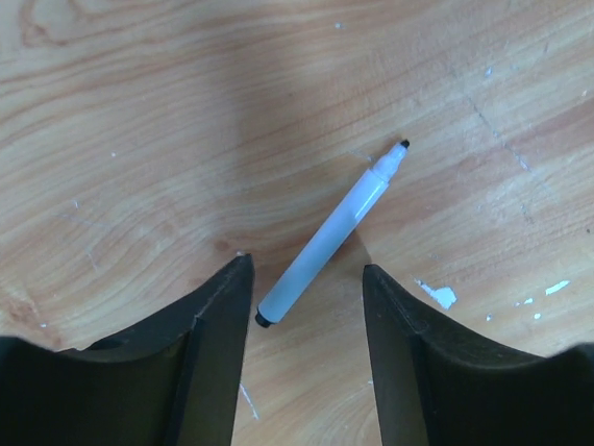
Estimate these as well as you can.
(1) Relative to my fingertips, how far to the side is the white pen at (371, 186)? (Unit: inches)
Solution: Should be 0.8 inches right.
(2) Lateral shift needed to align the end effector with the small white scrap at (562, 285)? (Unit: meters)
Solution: Should be 0.095 meters right.
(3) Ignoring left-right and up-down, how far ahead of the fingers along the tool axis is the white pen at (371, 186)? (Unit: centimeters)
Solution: The white pen at (371, 186): 1.2 centimeters.
